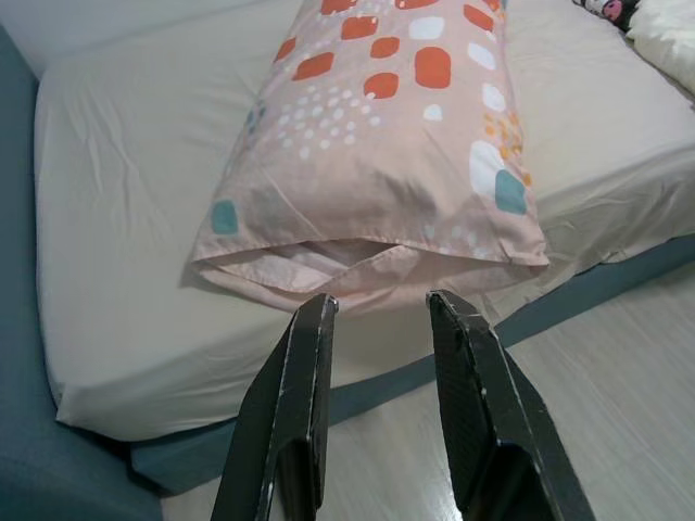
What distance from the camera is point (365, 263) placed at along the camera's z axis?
50.1 cm

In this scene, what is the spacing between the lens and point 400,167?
0.487 metres

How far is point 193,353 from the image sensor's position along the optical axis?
1.720 ft

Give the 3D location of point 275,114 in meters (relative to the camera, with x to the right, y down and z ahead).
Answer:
(-0.102, -0.187, 0.568)

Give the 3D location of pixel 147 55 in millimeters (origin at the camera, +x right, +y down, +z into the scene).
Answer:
(-442, -432, 925)

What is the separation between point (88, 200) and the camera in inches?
26.91

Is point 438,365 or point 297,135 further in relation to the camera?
point 297,135

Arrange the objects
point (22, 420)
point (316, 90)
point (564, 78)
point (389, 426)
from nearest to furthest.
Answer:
point (22, 420), point (316, 90), point (564, 78), point (389, 426)

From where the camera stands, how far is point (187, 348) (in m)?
0.524

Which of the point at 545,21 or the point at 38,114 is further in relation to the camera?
the point at 545,21

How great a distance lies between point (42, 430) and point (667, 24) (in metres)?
1.190

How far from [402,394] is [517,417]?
2.829 feet

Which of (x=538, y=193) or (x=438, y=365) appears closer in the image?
(x=438, y=365)

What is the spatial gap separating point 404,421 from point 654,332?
0.625 metres

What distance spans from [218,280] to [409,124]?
0.303m

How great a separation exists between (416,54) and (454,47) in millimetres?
53

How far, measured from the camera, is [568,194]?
2.010 ft

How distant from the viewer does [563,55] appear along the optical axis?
0.819 meters

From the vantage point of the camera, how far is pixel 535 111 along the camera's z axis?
70.4cm

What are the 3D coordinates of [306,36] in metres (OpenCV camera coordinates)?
(-0.071, -0.336, 0.658)

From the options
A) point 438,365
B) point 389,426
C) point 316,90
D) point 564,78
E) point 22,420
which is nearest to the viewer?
point 438,365

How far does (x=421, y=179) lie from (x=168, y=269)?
1.188ft

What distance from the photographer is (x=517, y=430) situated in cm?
6.8
